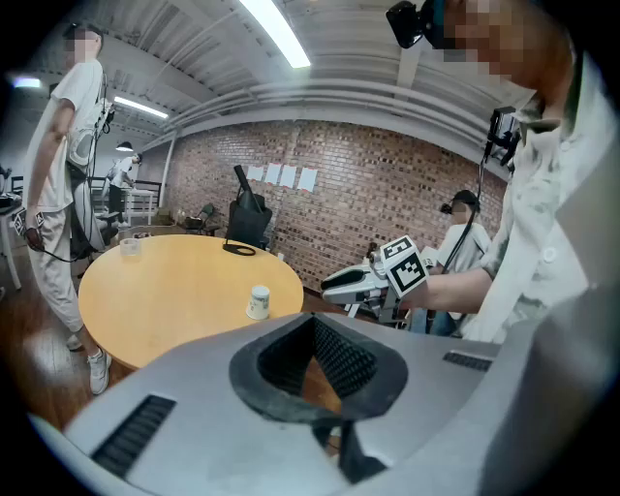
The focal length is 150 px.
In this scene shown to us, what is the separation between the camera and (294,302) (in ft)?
1.803

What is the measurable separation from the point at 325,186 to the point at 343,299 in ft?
5.612

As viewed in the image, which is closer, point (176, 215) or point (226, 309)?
point (226, 309)

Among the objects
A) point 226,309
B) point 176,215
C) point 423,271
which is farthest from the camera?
point 176,215

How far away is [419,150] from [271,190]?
1981 millimetres

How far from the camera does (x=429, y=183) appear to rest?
53.34 inches

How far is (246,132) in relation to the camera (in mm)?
1948

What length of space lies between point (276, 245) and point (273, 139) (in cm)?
156.8

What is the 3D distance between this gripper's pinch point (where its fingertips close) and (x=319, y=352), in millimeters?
30

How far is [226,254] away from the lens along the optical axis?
0.784 metres

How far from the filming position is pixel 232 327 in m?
0.349

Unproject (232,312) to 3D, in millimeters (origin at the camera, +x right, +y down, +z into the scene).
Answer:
(-248, 210, 406)

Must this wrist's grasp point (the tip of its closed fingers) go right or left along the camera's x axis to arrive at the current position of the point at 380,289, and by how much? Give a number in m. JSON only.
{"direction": "right", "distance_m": 0.110}

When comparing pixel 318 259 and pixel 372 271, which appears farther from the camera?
pixel 318 259

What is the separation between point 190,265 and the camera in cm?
54.9

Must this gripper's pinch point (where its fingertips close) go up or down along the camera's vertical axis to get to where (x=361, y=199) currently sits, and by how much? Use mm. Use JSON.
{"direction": "up", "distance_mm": 607}

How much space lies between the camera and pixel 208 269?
1.901 ft

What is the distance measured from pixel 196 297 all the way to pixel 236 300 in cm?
14.0

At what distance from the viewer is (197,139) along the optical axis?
2.301 meters

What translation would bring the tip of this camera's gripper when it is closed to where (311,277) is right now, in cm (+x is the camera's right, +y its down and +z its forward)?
(-1.2, 37.8, 185.5)

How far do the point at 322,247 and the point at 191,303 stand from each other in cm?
158.9

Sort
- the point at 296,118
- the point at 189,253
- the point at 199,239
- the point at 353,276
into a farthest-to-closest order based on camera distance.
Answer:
the point at 296,118 > the point at 199,239 > the point at 189,253 > the point at 353,276

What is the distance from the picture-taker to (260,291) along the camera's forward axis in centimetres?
41.8

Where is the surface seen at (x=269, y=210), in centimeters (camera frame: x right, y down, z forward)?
(-48.8, -41.1, 164.1)

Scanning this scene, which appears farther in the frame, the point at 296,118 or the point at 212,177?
the point at 212,177

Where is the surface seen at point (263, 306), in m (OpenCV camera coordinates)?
(-0.144, 0.183, 0.411)

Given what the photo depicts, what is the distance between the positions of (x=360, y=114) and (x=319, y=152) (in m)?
0.755
